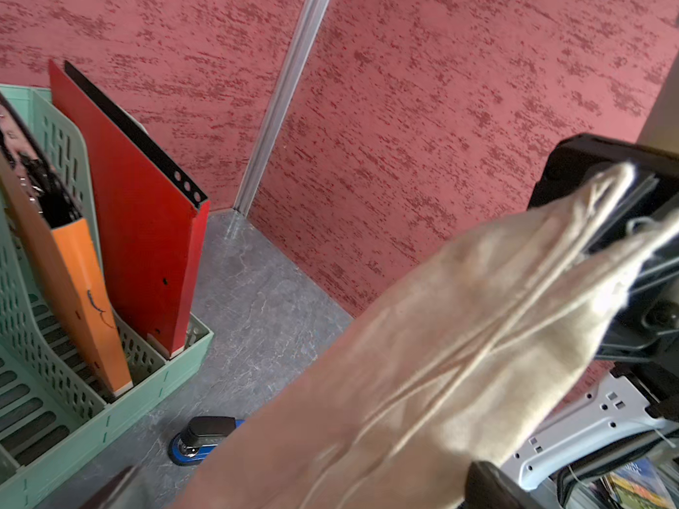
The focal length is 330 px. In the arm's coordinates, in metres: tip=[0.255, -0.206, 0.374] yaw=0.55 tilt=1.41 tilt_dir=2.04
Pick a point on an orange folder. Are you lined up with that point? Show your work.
Orange folder: at (80, 285)
Going straight down, the gripper lands: below the picture
Gap right in the picture ≈ -0.125 m
Gap up in the picture ≈ 0.137 m
Picture right, in the arm's axes = (cos(yaw), sin(yaw)) = (cos(0.55), sin(0.55)) = (0.853, 0.523)
Picture up, in the arm's axes = (-sin(yaw), cos(yaw)) = (-0.523, 0.853)
Move = gap right × picture right + gap up × picture up = -0.125 × (0.853, 0.523) + 0.137 × (-0.523, 0.853) = (-0.178, 0.051) m
New position = tip + move = (0.255, -0.206) + (-0.178, 0.051) = (0.077, -0.155) m
Distance to move = √((-0.178)² + 0.051²) = 0.185 m
Lined up (within 0.02 m)? 0.185 ≥ 0.02, so no
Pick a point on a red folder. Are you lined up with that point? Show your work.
Red folder: at (141, 214)
Going straight down, the gripper lands: below the picture
Gap right in the picture ≈ -0.129 m
Gap up in the picture ≈ 0.256 m
Picture right, in the arm's axes = (cos(yaw), sin(yaw)) = (cos(0.55), sin(0.55)) = (0.853, 0.523)
Picture up, in the arm's axes = (-sin(yaw), cos(yaw)) = (-0.523, 0.853)
Move = gap right × picture right + gap up × picture up = -0.129 × (0.853, 0.523) + 0.256 × (-0.523, 0.853) = (-0.244, 0.151) m
New position = tip + move = (0.255, -0.206) + (-0.244, 0.151) = (0.011, -0.055) m
Distance to move = √((-0.244)² + 0.151²) = 0.287 m
Lined up (within 0.02 m)? 0.287 ≥ 0.02, so no
